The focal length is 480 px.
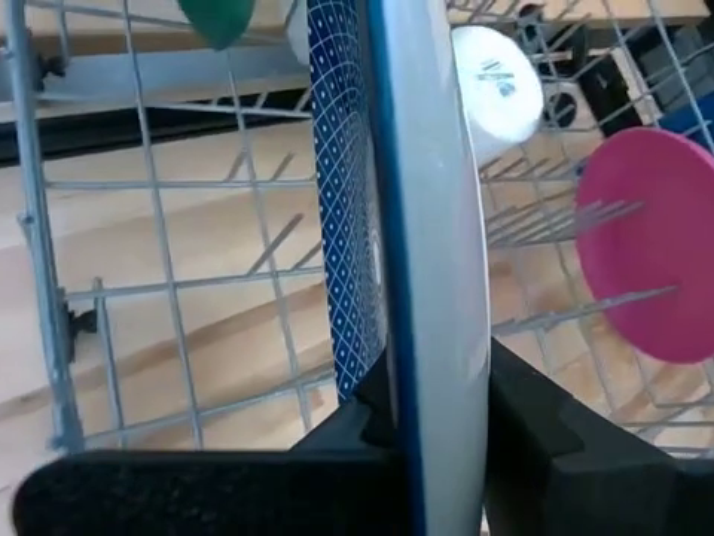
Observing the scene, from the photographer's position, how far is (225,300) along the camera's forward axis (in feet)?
1.150

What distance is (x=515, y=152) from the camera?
0.537 m

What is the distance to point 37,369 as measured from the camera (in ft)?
0.954

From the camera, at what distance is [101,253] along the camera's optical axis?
32.5 cm

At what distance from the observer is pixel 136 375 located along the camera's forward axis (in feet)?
1.024

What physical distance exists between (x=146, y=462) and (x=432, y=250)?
0.130ft

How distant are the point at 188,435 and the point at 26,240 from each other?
15.8 centimetres

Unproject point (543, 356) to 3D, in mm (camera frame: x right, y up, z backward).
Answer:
(184, -87, -463)

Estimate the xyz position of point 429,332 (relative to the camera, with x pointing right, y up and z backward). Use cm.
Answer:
(0.9, -0.8, -6.1)

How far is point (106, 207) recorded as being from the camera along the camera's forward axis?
334mm

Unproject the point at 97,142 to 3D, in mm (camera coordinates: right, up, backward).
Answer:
(-176, 85, -336)

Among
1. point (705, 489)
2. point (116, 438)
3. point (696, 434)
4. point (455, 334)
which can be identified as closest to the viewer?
point (705, 489)

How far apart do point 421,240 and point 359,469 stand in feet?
0.107

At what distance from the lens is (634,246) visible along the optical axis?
40.2cm

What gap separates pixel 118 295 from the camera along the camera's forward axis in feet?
1.041

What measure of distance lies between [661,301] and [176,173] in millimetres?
398

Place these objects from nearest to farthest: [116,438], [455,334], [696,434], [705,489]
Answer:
[705,489] → [455,334] → [116,438] → [696,434]

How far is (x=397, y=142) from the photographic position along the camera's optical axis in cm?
6.1

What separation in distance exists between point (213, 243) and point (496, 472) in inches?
12.33

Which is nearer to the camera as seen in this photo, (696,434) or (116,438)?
(116,438)

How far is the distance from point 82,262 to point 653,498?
1.134 feet

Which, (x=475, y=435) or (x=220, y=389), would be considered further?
(x=220, y=389)
